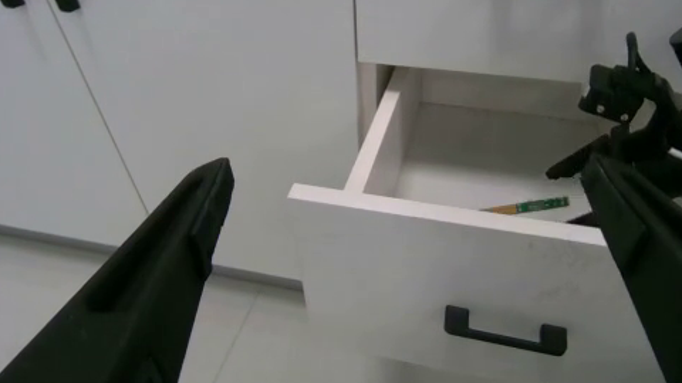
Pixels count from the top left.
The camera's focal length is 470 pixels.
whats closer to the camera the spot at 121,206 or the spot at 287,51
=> the spot at 287,51
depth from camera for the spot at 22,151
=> approx. 79.4cm
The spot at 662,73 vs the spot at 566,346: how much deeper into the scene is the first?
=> approx. 7.3cm
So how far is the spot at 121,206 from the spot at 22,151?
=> approx. 17.1cm
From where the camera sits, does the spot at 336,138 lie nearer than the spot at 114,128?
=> yes
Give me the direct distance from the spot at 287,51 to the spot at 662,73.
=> approx. 39.5cm
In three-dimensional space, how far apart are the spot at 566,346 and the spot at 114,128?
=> approx. 64.6cm
